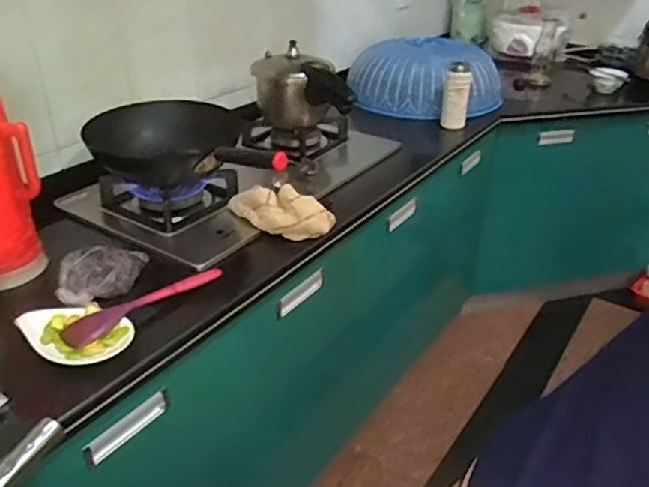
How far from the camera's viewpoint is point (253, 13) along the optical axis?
1.58 m

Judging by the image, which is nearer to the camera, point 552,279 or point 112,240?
point 112,240

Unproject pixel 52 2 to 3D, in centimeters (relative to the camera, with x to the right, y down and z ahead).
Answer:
(-51.3, -45.3, 110.0)

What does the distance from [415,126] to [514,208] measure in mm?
594

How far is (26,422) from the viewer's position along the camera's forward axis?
70.9 centimetres

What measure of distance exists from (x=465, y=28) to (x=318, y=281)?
5.230 feet

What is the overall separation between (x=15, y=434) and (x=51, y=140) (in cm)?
66.5

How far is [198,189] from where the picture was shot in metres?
1.21

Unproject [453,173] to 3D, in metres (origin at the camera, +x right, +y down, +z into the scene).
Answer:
(0.425, -0.232, 1.934)

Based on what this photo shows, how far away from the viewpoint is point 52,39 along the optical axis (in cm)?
111.5

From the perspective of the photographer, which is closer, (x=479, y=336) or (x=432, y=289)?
(x=479, y=336)

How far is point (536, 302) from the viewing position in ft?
7.45

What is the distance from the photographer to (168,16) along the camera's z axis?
51.99 inches

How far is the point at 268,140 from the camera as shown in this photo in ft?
4.71

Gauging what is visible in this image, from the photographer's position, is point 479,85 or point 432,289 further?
point 432,289

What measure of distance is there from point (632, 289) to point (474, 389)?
0.78 m

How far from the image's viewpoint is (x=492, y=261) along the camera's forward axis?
222.3 cm

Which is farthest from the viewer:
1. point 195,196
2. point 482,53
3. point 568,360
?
point 568,360

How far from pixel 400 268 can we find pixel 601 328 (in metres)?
0.72

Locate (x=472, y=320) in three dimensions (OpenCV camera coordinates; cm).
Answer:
(53.8, 27.9, 212.4)

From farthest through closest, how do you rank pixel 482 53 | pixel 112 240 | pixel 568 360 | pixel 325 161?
pixel 568 360
pixel 482 53
pixel 325 161
pixel 112 240

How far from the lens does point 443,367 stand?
6.379 ft

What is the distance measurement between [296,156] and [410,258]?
910 mm
